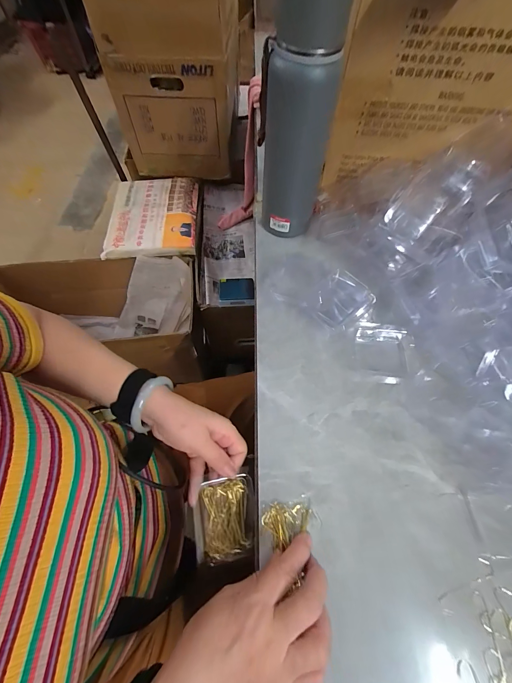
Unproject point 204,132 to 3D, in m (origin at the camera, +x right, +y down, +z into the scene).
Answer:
(-0.164, -0.669, 0.902)

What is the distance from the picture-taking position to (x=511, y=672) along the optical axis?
23.5 cm

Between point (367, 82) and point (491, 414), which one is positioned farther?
point (367, 82)

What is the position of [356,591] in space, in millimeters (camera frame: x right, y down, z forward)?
(92, 230, 260)

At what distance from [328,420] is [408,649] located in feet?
0.65

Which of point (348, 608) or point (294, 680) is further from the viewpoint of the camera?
point (348, 608)

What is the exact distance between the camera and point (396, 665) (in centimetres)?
23.6

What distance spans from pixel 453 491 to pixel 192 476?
28.5 centimetres

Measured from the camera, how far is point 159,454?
0.42 metres

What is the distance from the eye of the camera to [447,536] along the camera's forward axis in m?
0.28

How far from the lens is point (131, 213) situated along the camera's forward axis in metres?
0.91

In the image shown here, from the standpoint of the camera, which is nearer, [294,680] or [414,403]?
[294,680]

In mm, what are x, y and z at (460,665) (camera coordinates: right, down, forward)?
(172, 272, 237)

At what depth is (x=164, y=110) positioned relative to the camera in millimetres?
844

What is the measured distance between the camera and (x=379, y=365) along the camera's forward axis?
0.36 metres

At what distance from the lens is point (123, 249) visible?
0.85 meters

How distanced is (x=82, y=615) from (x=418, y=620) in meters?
0.28

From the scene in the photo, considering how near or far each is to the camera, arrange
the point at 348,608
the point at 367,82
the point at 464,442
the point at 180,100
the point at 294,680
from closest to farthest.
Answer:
the point at 294,680 → the point at 348,608 → the point at 464,442 → the point at 367,82 → the point at 180,100

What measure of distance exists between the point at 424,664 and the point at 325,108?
21.86 inches

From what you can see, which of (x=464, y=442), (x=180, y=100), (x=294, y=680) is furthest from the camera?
(x=180, y=100)

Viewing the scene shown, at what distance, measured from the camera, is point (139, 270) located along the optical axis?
92.1cm

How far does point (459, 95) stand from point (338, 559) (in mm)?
556

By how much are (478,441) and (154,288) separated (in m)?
0.97
